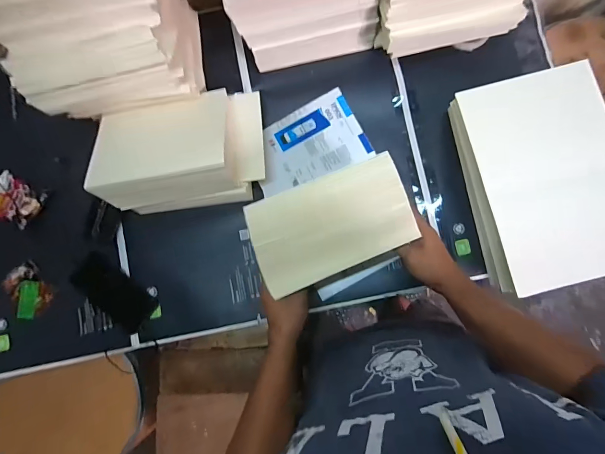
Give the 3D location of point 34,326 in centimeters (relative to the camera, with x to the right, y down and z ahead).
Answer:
(-49.3, 18.4, 67.9)

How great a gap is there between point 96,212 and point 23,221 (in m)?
0.129

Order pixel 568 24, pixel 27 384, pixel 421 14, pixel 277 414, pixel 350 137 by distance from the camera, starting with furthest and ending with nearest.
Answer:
pixel 27 384
pixel 568 24
pixel 350 137
pixel 421 14
pixel 277 414

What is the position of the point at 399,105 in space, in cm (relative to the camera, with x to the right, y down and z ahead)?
(18.2, -22.5, 62.0)

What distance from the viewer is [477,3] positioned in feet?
1.686

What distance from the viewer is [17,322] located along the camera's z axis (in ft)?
2.229

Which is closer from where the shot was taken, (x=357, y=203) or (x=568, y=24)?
(x=357, y=203)

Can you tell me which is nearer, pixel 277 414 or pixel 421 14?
pixel 277 414

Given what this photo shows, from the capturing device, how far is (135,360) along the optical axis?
0.882 metres

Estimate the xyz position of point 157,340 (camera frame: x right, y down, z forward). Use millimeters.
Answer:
(-262, 208, 649)

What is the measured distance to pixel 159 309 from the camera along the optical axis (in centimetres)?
65.3

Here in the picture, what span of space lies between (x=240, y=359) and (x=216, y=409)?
0.116 meters

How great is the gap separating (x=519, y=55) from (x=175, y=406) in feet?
3.272

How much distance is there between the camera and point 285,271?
1.539ft

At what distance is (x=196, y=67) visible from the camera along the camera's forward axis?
23.34 inches

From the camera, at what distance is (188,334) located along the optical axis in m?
0.649

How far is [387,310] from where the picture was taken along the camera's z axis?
1324 mm

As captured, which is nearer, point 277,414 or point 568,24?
point 277,414

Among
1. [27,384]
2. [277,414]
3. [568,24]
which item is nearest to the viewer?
[277,414]

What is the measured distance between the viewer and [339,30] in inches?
22.89

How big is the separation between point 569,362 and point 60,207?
834 millimetres

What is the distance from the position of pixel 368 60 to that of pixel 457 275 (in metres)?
0.432

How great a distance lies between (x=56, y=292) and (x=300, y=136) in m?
0.529
